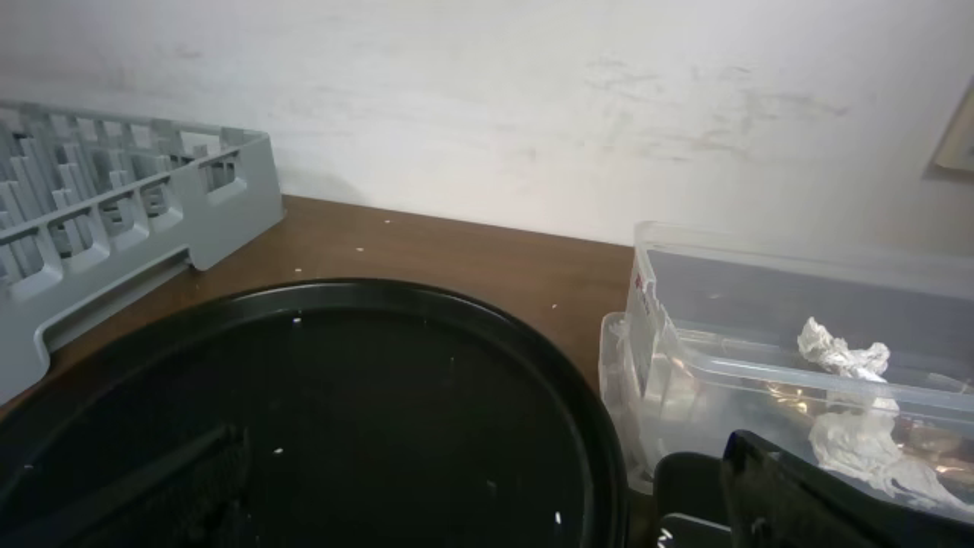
How far forward is the tub at (x=792, y=321), measured from the fingertips along where the gripper points? -> 29.8 cm
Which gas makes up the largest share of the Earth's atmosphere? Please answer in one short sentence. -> Nitrogen makes up the largest share of the Earth's atmosphere.
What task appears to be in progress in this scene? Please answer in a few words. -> Possibly clearing or tidying a table
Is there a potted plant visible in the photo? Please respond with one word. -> No
is the gripper right of the tub at (x=792, y=321) -> No
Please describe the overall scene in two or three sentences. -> A large round black tray rests on a brown surface against a scuffed white wall, with small pale specks scattered about. To the left stands a grey plastic rack with upright prongs, and to the right is a clear plastic container with crumpled white material inside. Dark shapes, which may be parts of a gripper, appear along the lower edge of the view.
